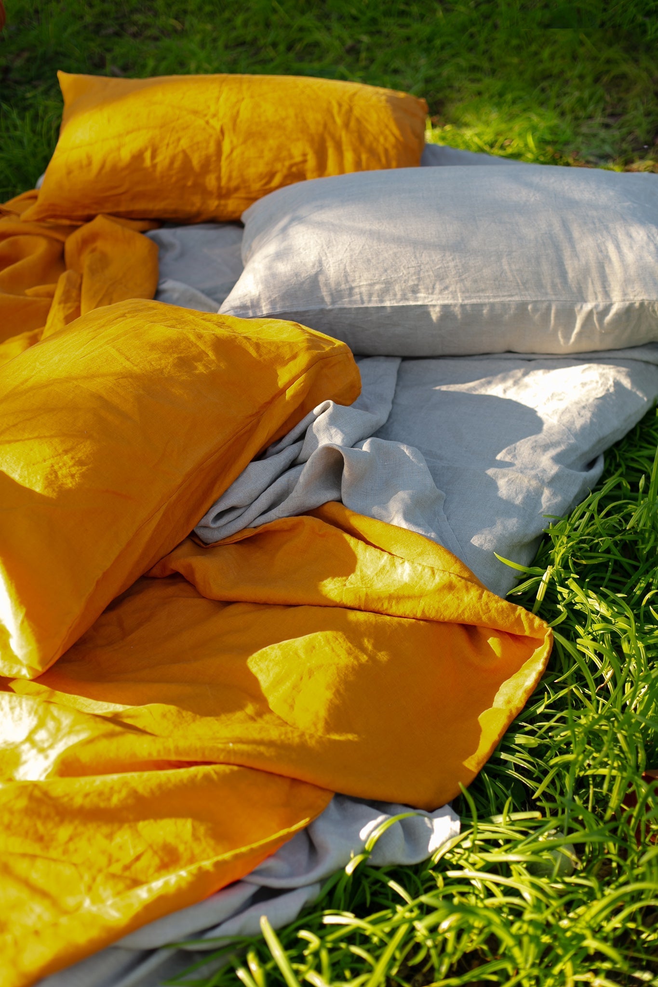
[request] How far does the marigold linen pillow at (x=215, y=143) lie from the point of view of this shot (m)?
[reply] 1.790 m
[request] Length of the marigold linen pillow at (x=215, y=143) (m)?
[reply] 0.640 m
